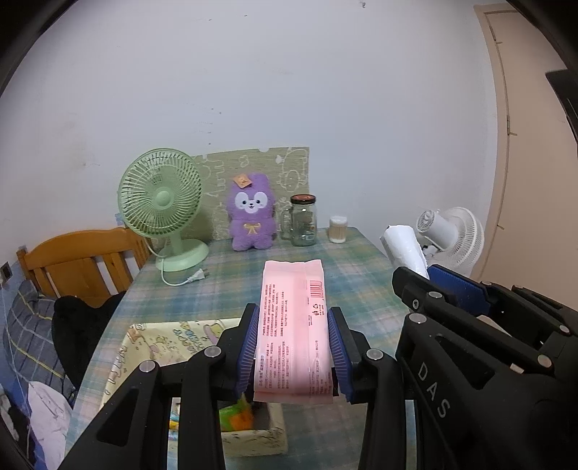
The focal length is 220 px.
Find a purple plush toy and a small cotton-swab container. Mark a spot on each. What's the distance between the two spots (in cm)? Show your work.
Purple plush toy: pixel (252, 217), depth ~ 60.4 cm
Small cotton-swab container: pixel (338, 230), depth ~ 64.9 cm
Offset in the image plane ~ 24.9 cm
Depth offset = 64.9 - 60.4 = 4.5 cm
Straight-line distance = sqrt(offset in the image plane**2 + depth offset**2) = sqrt(24.9**2 + 4.5**2) = 25.3 cm
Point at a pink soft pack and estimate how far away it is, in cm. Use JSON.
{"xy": [294, 325], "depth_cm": 11.4}
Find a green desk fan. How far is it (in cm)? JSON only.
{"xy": [163, 203], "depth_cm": 42.5}
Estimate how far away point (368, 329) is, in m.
0.36
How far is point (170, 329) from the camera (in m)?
0.25
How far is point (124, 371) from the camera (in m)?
0.19
